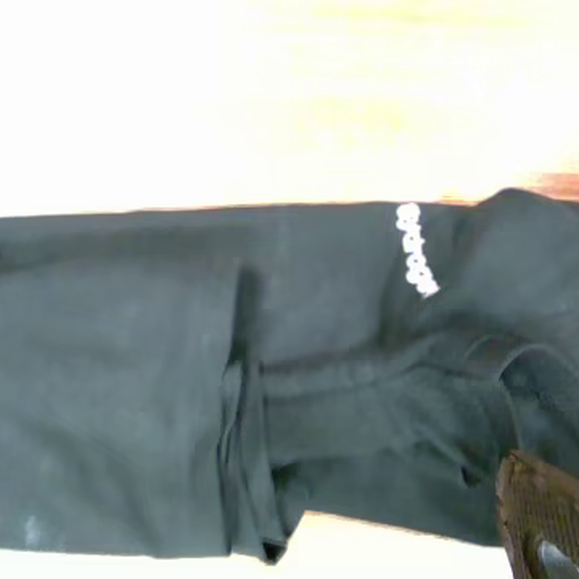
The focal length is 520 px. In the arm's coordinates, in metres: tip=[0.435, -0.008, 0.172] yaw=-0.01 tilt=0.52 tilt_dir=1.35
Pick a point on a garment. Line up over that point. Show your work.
Garment: at (201, 372)
Going straight down, the gripper lands at: (206, 378)
Offset right in the picture: about -0.002 m
Offset up in the picture: about 0.002 m
Picture right, in the arm's axes = (cos(yaw), sin(yaw)) = (cos(-0.01), sin(-0.01)) = (1.000, -0.010)
Picture up, in the arm's axes = (-sin(yaw), cos(yaw)) = (0.010, 1.000)
Move = offset right * picture right + offset up * picture up = -0.002 * (1.000, -0.010) + 0.002 * (0.010, 1.000) = (-0.002, 0.002) m
Target = tip + move = (0.435, -0.008) + (-0.002, 0.002) = (0.433, -0.006) m
Distance to move = sqrt((-0.002)^2 + 0.002^2) = 0.003 m
Lined up already (within 0.02 m)? 0.003 < 0.02, so yes
